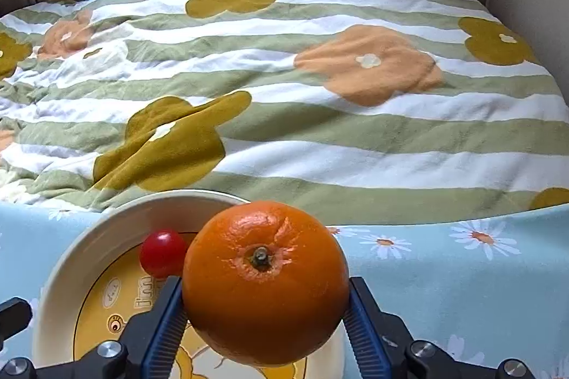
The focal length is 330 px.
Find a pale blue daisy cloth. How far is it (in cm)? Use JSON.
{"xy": [527, 286], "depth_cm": 17.9}
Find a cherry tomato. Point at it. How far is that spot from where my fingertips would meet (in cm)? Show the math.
Where the fingertips would meet: pixel (266, 292), depth ≈ 12.9 cm
Cherry tomato: pixel (161, 255), depth ≈ 20.2 cm
Ahead = object depth − fingertip depth = 20.2 − 12.9 = 7.3 cm
Right of the fingertips ≈ -6.6 cm
Down from the fingertips ≈ -0.2 cm
Straight-line distance = √(ahead² + right² + down²) = √(7.3² + (-6.6)² + (-0.2)²) = 9.8 cm
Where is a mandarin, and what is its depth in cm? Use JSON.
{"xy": [266, 274], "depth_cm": 9.0}
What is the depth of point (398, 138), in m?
0.490
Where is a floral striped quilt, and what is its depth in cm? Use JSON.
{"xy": [368, 96], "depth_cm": 52.9}
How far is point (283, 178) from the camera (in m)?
0.477
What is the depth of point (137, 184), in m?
0.501
